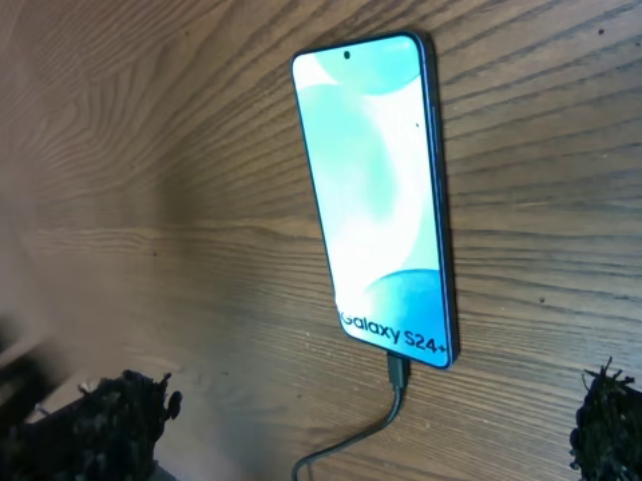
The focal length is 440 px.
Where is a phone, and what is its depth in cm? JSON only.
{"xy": [363, 79], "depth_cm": 18.4}
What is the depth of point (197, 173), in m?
0.31
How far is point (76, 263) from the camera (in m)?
0.57
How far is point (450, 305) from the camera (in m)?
0.20
